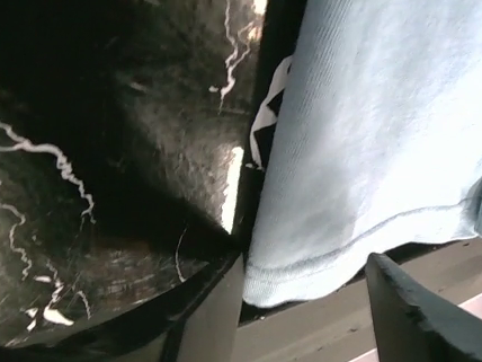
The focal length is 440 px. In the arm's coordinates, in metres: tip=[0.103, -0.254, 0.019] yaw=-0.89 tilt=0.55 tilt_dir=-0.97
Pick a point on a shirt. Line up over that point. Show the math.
Shirt: at (452, 79)
Where the gripper would land: (300, 263)
Gap right in the image: about 0.056 m
Gap up in the image: about 0.050 m
Image right, in the arm's axes = (cos(yaw), sin(yaw)) = (cos(-0.89), sin(-0.89)) = (0.629, -0.777)
Image up, in the arm's axes = (-sin(yaw), cos(yaw)) = (0.777, 0.629)
Move = gap right * image right + gap up * image up = 0.056 * (0.629, -0.777) + 0.050 * (0.777, 0.629) = (0.074, -0.012) m
New position = tip + move = (0.103, -0.254) + (0.074, -0.012) = (0.177, -0.266) m
Length of the move = sqrt(0.074^2 + (-0.012)^2) = 0.075 m
Lined up before moving (within 0.02 m)? 0.075 >= 0.02, so no
